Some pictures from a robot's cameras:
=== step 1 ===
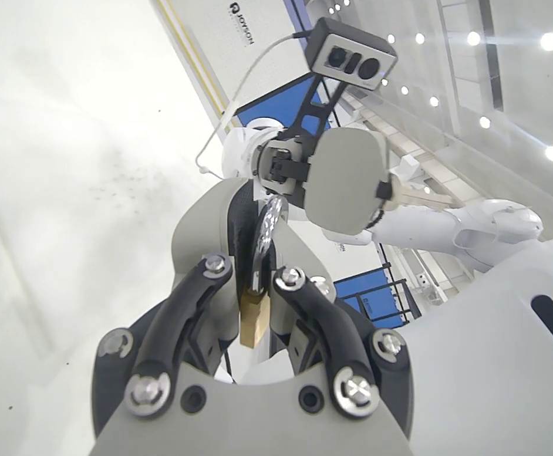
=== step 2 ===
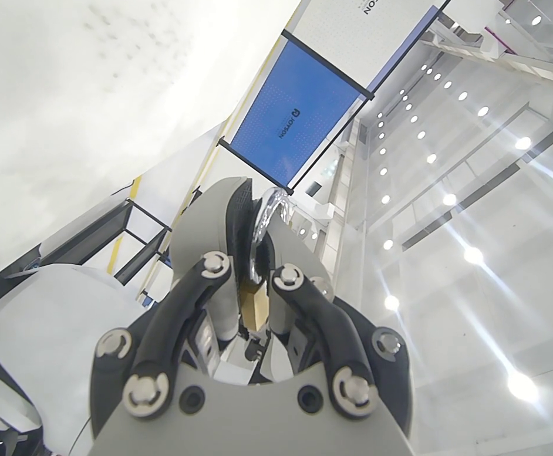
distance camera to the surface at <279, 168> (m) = 3.9
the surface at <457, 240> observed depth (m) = 8.1
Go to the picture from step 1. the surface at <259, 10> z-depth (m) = 2.6
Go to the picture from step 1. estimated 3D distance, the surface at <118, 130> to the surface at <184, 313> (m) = 0.3
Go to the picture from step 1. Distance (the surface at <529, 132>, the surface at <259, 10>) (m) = 7.6
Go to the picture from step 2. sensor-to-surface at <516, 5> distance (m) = 7.8
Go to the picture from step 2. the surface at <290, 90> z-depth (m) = 3.2
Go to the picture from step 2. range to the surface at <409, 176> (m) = 9.5
